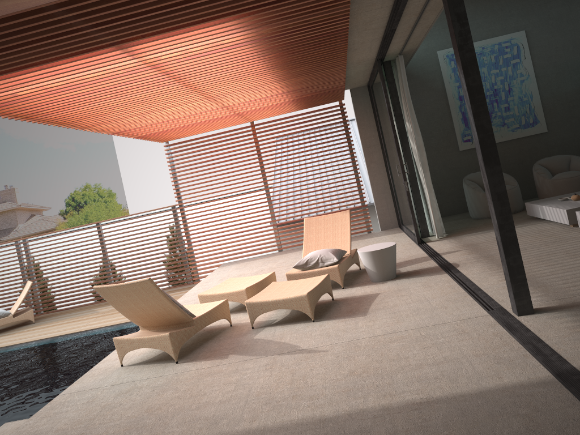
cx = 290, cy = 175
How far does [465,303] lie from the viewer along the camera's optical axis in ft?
14.6

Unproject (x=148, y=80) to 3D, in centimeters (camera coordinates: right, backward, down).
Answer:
(-153, -542, -103)

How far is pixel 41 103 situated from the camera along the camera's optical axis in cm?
543

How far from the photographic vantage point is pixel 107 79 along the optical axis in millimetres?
5008

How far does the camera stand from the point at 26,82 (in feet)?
14.9

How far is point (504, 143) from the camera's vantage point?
9958mm

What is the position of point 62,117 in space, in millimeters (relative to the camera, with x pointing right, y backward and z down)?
(-2830, -6228, -721)

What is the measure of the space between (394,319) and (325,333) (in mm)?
626

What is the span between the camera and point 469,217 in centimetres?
931

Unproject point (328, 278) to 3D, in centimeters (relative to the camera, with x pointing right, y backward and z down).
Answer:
(43, -553, 114)

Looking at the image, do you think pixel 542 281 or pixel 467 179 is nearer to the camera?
pixel 542 281

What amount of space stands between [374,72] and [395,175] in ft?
6.07

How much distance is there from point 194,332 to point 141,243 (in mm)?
13437

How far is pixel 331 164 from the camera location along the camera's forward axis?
1569 centimetres

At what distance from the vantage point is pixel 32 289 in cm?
1173

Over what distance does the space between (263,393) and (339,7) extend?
3.16 metres

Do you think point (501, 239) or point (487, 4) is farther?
point (487, 4)

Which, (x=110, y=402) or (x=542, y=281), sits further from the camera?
(x=542, y=281)

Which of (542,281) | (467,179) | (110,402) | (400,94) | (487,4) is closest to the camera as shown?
(110,402)

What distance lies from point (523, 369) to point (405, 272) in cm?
313

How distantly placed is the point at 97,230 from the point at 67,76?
696cm

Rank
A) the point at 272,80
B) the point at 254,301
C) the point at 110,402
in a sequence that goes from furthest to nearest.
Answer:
1. the point at 272,80
2. the point at 254,301
3. the point at 110,402

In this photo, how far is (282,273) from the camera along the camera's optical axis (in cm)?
791
